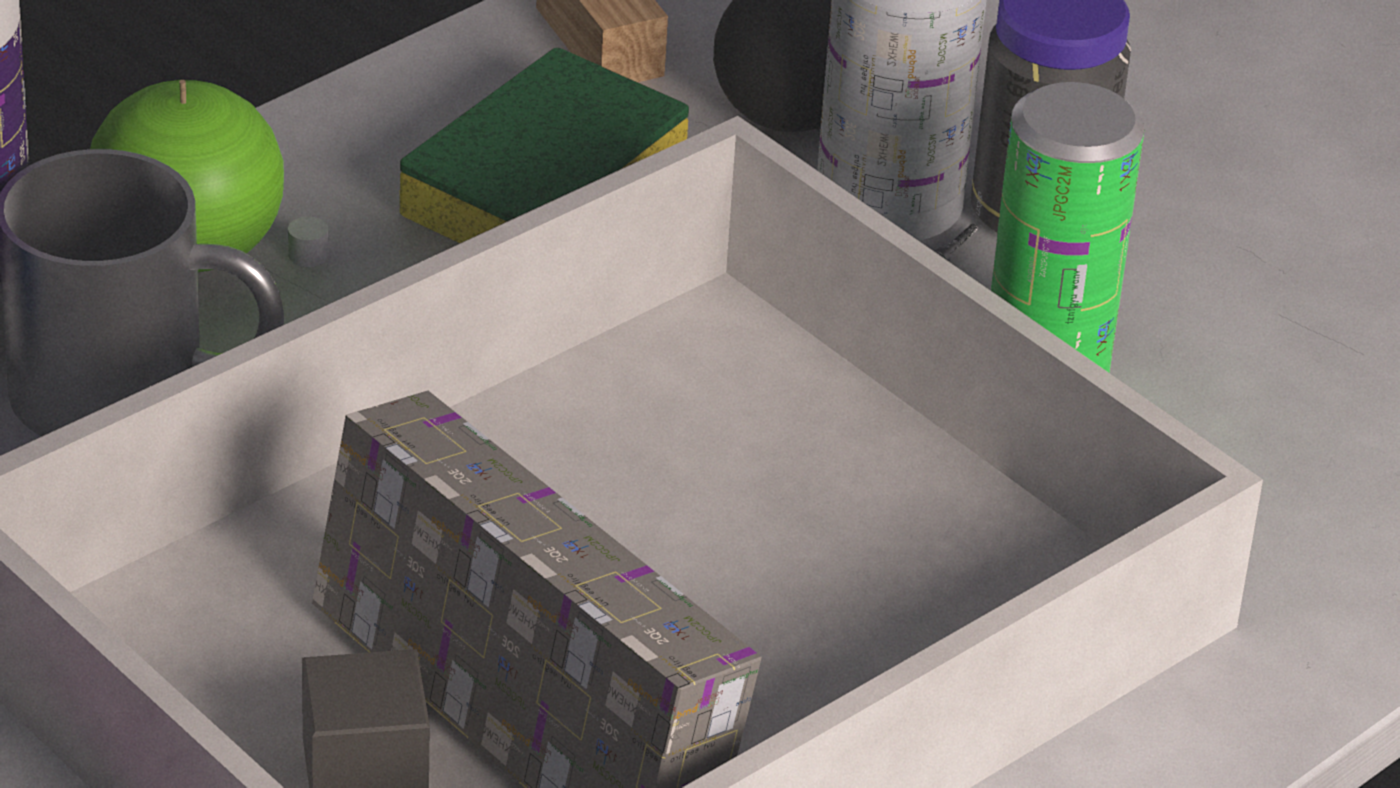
[request] From the camera, how far is the can @ <1069, 212>?
[reply] 5.5ft
[request] The bolt @ <956, 242> or the box @ <523, 611>, farther from camera?
[reply] the bolt
[request] How much is the distance from the bolt @ <956, 242> to the can @ <1069, 212>?
[reply] 0.5ft
[request] From where this photo was taken, how far away is the sponge @ <535, 145>?
[reply] 5.9ft
[request] Range to pixel <415, 758>?
[reply] 4.9ft
[request] Checking: how far is pixel <226, 160> from my camera right now?
[reply] 5.7ft
[request] What's the camera's distance to pixel <562, 739>?
[reply] 4.9ft
